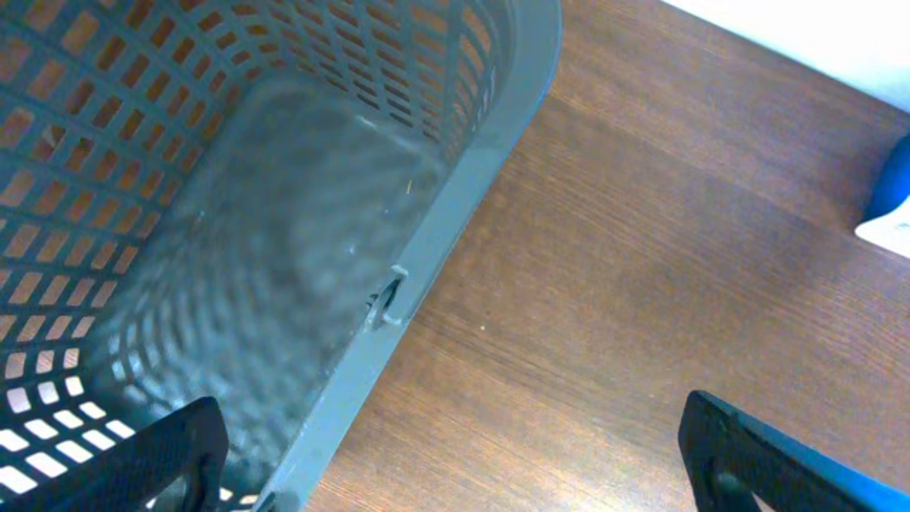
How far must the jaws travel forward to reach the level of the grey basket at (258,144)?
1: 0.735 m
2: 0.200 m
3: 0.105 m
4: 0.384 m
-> 4
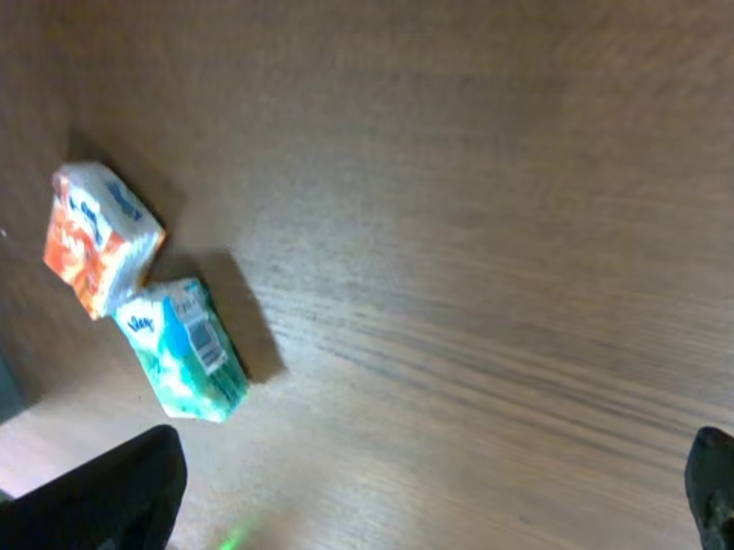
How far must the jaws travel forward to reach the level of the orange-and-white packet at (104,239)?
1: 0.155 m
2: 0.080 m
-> 1
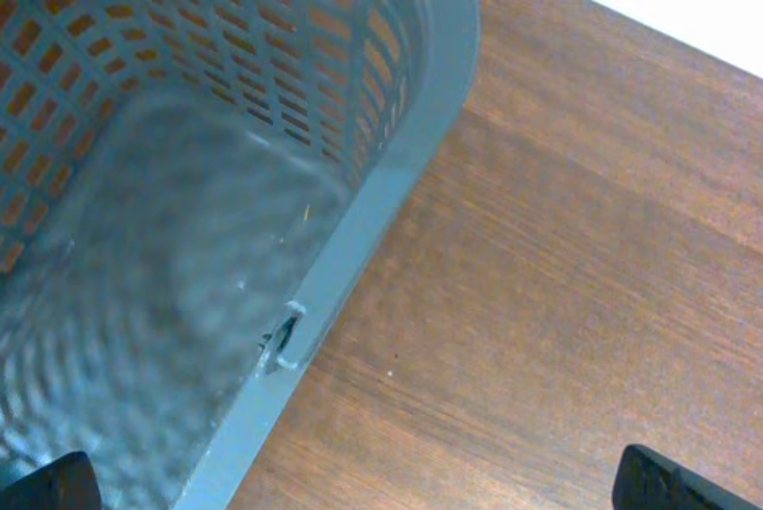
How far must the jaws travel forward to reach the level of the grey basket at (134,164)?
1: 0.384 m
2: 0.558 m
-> 1
